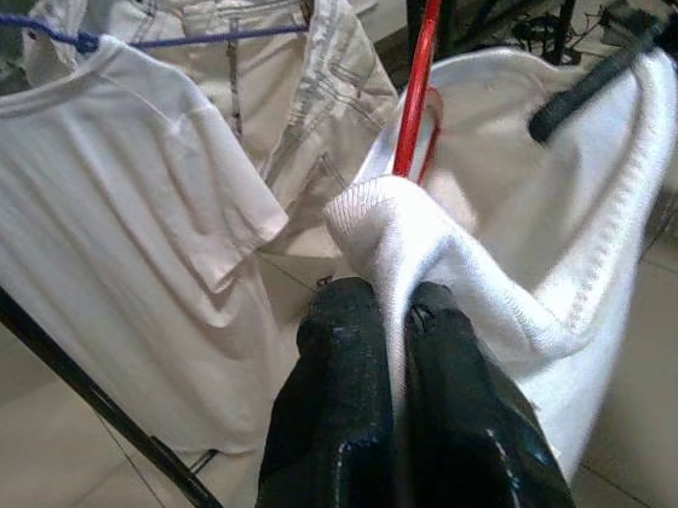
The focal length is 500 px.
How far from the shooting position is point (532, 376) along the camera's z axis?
10.6 centimetres

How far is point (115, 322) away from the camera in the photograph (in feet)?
1.882

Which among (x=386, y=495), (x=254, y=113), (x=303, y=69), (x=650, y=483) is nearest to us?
(x=386, y=495)

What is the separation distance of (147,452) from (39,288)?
320 mm

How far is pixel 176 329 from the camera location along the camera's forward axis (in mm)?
590

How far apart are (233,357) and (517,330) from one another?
58.7 centimetres

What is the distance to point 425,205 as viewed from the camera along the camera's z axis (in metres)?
0.087

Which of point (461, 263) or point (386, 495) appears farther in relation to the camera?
point (461, 263)

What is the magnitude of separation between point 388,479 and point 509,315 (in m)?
0.046

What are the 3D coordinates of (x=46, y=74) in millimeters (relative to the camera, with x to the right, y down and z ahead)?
(-309, -190, 518)

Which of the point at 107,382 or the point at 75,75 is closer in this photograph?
the point at 75,75

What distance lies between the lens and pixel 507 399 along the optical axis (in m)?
0.063

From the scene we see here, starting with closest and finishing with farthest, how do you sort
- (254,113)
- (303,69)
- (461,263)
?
(461,263)
(303,69)
(254,113)

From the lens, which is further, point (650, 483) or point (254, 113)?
point (650, 483)

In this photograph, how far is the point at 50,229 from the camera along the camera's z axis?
0.493m

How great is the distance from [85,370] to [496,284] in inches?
24.68

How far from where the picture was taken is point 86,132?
0.434 metres

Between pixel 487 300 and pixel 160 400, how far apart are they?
26.68 inches

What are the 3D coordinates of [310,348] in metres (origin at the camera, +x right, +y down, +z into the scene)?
(-0.004, 0.014, 0.071)

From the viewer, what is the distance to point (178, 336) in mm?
599

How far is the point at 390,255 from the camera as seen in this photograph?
81 millimetres

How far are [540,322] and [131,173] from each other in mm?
444

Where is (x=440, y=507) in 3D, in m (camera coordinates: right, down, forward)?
(0.013, 0.033, 0.061)
